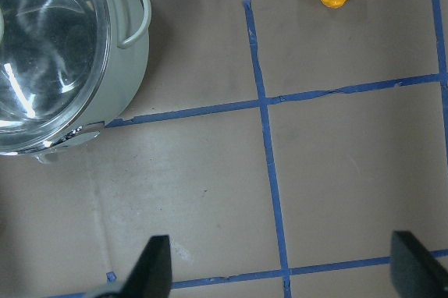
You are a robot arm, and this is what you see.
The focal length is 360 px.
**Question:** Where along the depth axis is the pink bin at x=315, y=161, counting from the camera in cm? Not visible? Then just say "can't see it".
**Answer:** can't see it

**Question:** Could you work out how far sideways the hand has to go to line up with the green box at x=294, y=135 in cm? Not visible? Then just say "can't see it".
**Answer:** can't see it

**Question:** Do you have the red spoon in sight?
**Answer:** No

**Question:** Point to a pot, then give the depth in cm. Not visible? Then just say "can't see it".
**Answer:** x=55, y=40, 38.8 cm

